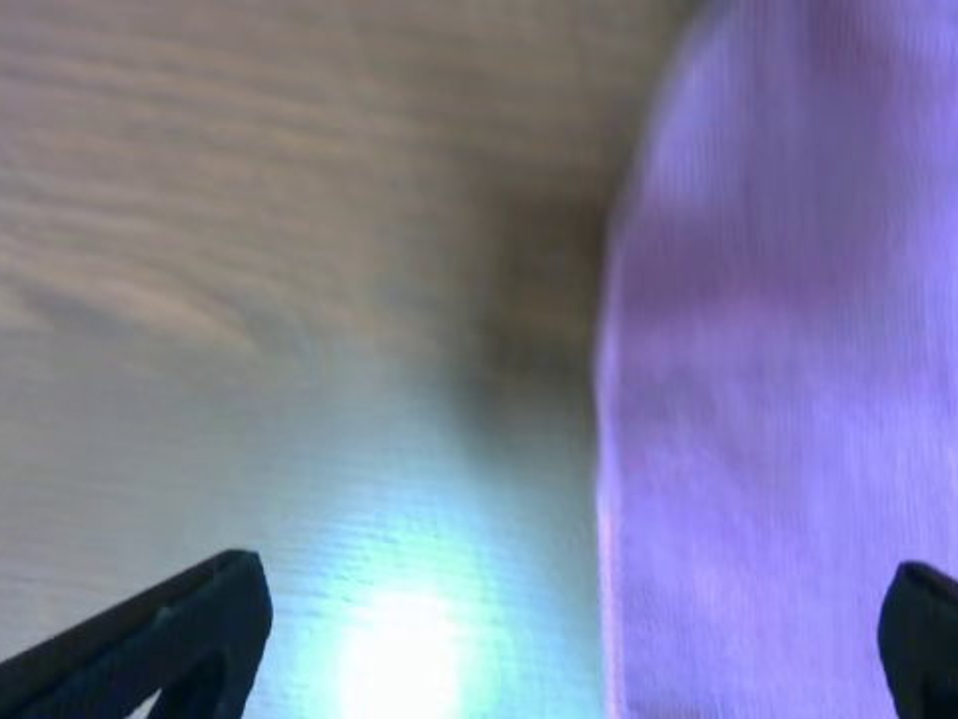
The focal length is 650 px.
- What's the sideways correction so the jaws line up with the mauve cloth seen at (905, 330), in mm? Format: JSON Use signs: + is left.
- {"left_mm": -95}
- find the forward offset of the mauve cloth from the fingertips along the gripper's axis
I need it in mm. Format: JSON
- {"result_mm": 96}
